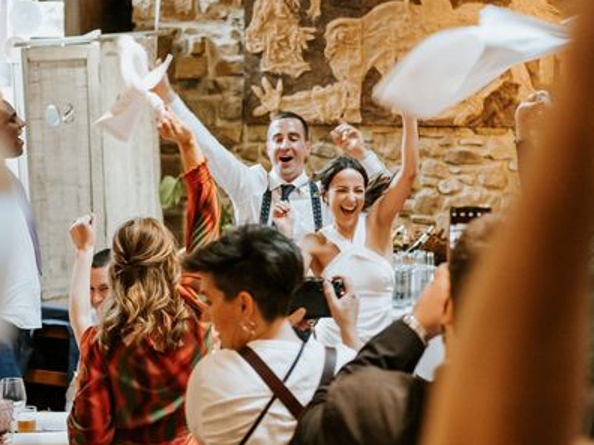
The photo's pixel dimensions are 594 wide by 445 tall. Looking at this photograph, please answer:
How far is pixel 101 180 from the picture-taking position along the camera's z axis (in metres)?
7.47

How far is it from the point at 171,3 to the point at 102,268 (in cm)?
358

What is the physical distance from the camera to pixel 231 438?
279cm

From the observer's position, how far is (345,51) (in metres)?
7.61

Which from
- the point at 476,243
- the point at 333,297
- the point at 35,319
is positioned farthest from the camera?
the point at 35,319

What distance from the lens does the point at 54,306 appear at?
23.1ft

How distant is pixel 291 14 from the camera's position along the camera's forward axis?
765 cm

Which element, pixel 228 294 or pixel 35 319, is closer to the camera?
pixel 228 294

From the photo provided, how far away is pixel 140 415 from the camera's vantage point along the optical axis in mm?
3342

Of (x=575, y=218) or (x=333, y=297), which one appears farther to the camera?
(x=333, y=297)

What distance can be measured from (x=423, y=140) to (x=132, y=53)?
2.85 metres

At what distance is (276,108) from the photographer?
7.75m

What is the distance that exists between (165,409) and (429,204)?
4.59 meters

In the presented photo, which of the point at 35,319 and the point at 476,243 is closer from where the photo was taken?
the point at 476,243

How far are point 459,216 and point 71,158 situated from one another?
2364 millimetres

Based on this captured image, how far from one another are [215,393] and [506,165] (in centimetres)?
516

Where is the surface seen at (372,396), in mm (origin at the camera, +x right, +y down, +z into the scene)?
(119, 273, 1942)

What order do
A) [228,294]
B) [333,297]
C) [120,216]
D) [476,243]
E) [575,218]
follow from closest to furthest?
[575,218], [476,243], [228,294], [333,297], [120,216]

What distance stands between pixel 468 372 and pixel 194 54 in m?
7.40

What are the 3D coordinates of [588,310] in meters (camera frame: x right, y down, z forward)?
(0.14, 0.04, 0.61)

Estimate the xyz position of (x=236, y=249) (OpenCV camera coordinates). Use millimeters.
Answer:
(-147, 65, 3006)

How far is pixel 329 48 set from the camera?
7613 millimetres

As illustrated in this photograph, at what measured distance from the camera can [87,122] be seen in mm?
7469
